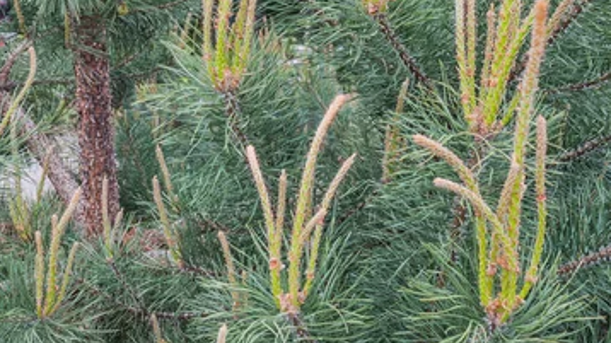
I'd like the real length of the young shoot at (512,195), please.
It's about 213mm long.
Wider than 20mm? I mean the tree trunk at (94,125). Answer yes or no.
Yes
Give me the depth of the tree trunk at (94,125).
That's 1640mm.
